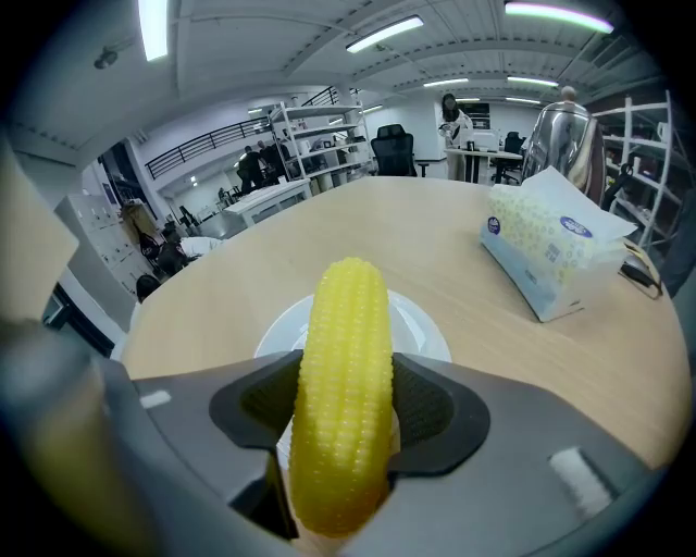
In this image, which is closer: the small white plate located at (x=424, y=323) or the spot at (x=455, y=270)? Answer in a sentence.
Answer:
Between the small white plate located at (x=424, y=323) and the spot at (x=455, y=270), the one that comes first in depth is the small white plate located at (x=424, y=323).
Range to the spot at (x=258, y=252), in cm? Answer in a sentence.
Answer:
The spot at (x=258, y=252) appears at a camera distance of 31 centimetres.
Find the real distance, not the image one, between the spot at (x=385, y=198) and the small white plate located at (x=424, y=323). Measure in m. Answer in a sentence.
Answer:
The segment joining the spot at (x=385, y=198) and the small white plate located at (x=424, y=323) has a length of 0.36 metres.
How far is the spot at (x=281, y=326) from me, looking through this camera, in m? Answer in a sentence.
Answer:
The z-distance from the camera to the spot at (x=281, y=326) is 0.14 metres.
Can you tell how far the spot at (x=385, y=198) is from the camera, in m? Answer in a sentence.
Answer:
From the lens, the spot at (x=385, y=198) is about 0.39 metres away.
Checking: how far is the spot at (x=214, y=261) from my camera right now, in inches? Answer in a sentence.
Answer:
The distance between the lens and the spot at (x=214, y=261) is 14 inches.
